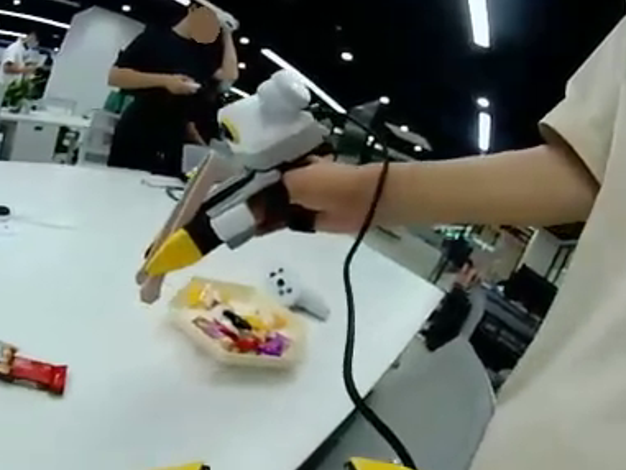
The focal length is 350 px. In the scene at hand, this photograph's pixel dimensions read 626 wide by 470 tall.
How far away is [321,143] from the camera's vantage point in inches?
12.08

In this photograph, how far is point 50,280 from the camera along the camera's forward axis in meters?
0.382

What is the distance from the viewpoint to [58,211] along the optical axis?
607 millimetres

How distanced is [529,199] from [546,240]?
19.921 ft

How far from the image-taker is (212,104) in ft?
5.341

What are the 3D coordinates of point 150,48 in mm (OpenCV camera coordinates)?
(-675, -874, 1279)

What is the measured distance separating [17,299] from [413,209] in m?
0.457

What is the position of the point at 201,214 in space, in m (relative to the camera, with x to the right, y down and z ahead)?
(-0.089, -0.018, 0.272)

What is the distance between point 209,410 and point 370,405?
28.0cm

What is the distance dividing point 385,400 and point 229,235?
375mm

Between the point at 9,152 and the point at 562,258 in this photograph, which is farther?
the point at 562,258

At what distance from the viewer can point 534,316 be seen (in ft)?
9.569

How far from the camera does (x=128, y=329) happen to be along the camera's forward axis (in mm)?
375

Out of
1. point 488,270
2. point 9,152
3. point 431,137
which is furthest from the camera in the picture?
point 431,137

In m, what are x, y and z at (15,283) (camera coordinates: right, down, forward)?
(-0.388, 0.044, 0.333)

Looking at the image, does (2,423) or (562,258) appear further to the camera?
(562,258)

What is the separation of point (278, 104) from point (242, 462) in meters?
0.314

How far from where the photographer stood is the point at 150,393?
0.294 m

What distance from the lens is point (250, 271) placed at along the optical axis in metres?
0.754

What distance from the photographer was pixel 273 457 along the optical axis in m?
0.287

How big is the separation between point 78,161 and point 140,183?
6.429ft

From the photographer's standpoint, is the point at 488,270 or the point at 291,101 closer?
the point at 291,101

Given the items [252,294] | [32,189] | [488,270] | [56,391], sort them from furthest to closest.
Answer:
[488,270] > [32,189] > [252,294] > [56,391]
